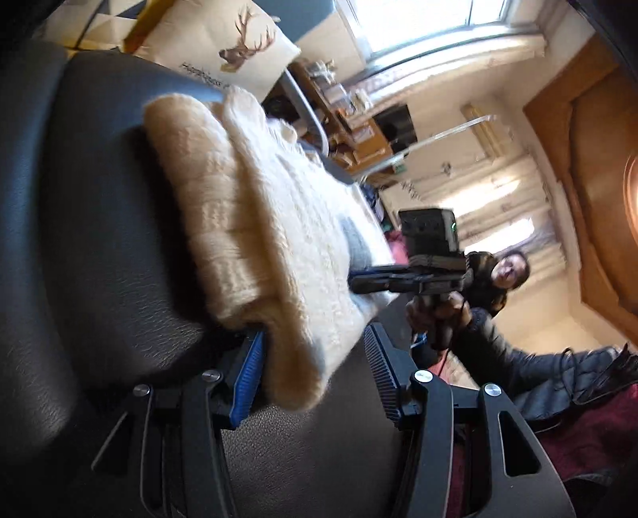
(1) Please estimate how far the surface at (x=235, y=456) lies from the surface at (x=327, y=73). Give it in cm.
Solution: Approx. 145.2 cm.
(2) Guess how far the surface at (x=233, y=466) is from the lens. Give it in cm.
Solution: Approx. 9.1 cm.
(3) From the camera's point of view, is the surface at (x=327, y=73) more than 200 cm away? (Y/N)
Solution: N.
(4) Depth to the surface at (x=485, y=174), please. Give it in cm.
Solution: Approx. 241.0 cm.
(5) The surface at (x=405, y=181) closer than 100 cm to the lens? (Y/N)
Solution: N.
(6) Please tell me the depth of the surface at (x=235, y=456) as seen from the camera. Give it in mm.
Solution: Approx. 96 mm.
